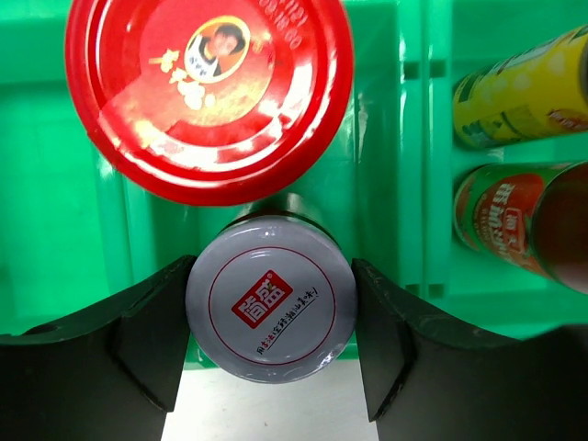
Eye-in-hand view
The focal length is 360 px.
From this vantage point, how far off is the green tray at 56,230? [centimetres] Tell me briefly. In camera coordinates, the green tray at 56,230 has a depth of 22.2cm.
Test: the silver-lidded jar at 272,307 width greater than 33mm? yes
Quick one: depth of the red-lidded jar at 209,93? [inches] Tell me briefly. From where the picture was taken, the red-lidded jar at 209,93 is about 3.2in away.
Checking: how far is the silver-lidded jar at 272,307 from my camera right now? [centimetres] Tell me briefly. Relative to the camera, the silver-lidded jar at 272,307 sits at a depth of 12.1cm.
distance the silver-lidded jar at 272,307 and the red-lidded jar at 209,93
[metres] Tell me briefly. Between the silver-lidded jar at 272,307 and the red-lidded jar at 209,93, the distance is 0.071m.
